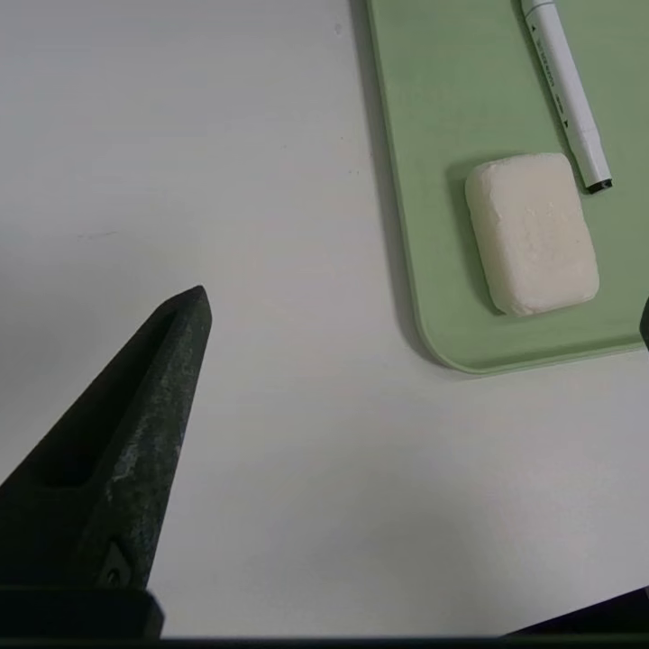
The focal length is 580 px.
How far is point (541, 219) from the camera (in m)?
0.314
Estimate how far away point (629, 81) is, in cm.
37.8
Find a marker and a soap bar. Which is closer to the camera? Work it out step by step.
Marker: at (546, 32), depth: about 34.7 cm
Soap bar: at (538, 258), depth: about 31.0 cm
Depths: 31.0 < 34.7
Closer: soap bar
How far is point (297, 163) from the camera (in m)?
0.306
